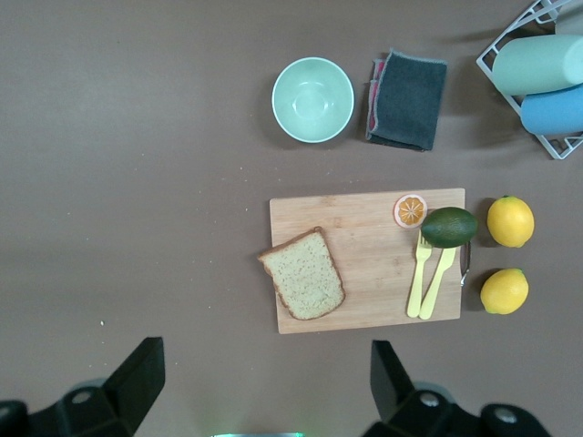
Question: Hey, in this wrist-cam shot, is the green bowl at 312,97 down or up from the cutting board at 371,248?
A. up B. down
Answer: A. up

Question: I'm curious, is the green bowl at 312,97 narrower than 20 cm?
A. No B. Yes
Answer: B. Yes

